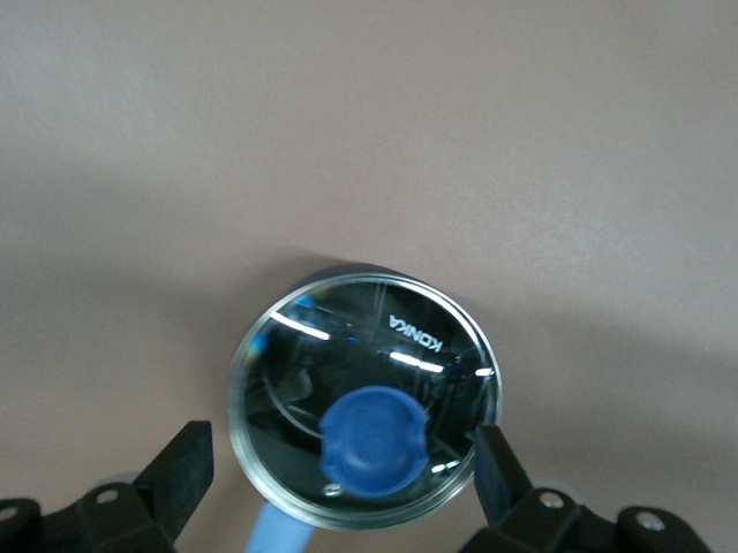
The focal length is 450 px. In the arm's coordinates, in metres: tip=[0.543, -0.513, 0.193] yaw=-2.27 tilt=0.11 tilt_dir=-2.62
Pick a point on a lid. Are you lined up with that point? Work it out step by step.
Lid: pixel (358, 328)
Spot straight below the gripper: (336, 356)
Offset right in the picture: about 0.014 m
Offset up in the picture: about 0.019 m
Picture right, in the arm's axes = (cos(yaw), sin(yaw)) = (cos(-2.27), sin(-2.27)) = (-0.644, -0.765)
Picture up, in the arm's axes = (-sin(yaw), cos(yaw)) = (0.765, -0.644)
Move = offset right * picture right + offset up * picture up = 0.014 * (-0.644, -0.765) + 0.019 * (0.765, -0.644) = (0.006, -0.023) m
New position = tip + move = (0.543, -0.513) + (0.006, -0.023) = (0.549, -0.536) m
Distance to move = sqrt(0.006^2 + (-0.023)^2) = 0.024 m
Lined up (within 0.02 m)? 0.024 >= 0.02, so no
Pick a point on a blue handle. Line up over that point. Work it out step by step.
Blue handle: pixel (278, 532)
Spot straight below the gripper: (336, 356)
Offset right in the picture: about -0.042 m
Offset up in the picture: about -0.118 m
Picture right, in the arm's axes = (cos(yaw), sin(yaw)) = (cos(-2.27), sin(-2.27)) = (-0.644, -0.765)
Picture up, in the arm's axes = (-sin(yaw), cos(yaw)) = (0.765, -0.644)
Move = offset right * picture right + offset up * picture up = -0.042 * (-0.644, -0.765) + (-0.118) * (0.765, -0.644) = (-0.063, 0.108) m
New position = tip + move = (0.543, -0.513) + (-0.063, 0.108) = (0.480, -0.405) m
Distance to move = sqrt((-0.063)^2 + 0.108^2) = 0.125 m
Already lined up (within 0.02 m)? 0.125 >= 0.02, so no
